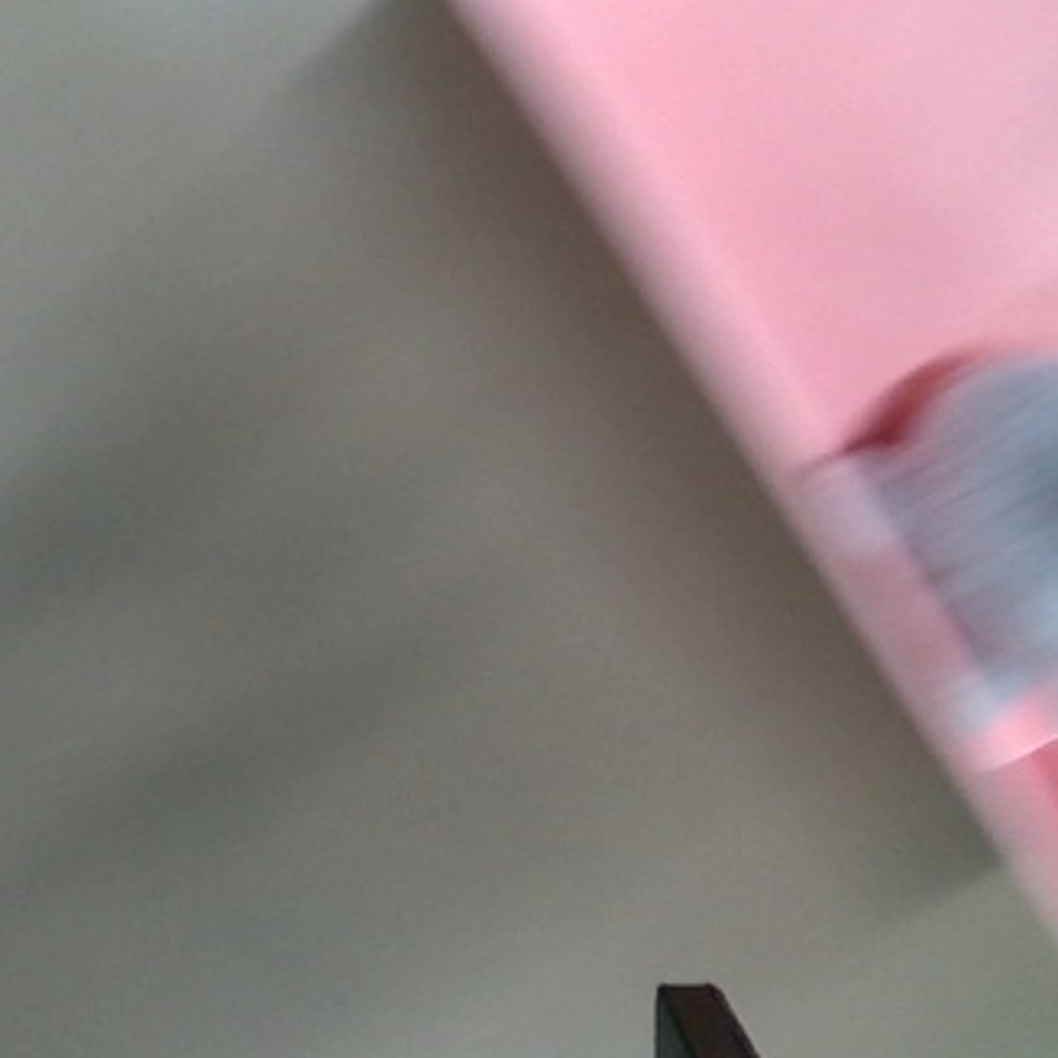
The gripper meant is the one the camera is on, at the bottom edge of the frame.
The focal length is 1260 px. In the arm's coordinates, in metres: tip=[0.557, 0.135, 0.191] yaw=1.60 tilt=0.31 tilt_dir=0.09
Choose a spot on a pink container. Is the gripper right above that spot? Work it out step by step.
Pink container: pixel (920, 69)
Spot straight below the gripper: (309, 479)
Gap right in the image ≈ 0.151 m
Gap up in the image ≈ 0.104 m
Image right, in the arm's axes = (cos(yaw), sin(yaw)) = (cos(1.60), sin(1.60)) = (-0.029, 1.000)
Image up, in the arm's axes = (-sin(yaw), cos(yaw)) = (-1.000, -0.029)
Move = gap right × image right + gap up × image up = 0.151 × (-0.029, 1.000) + 0.104 × (-1.000, -0.029) = (-0.108, 0.148) m
Target = tip + move = (0.557, 0.135) + (-0.108, 0.148) = (0.449, 0.283) m
Distance to move = √((-0.108)² + 0.148²) = 0.183 m
Lined up (within 0.02 m)? 0.183 ≥ 0.02, so no
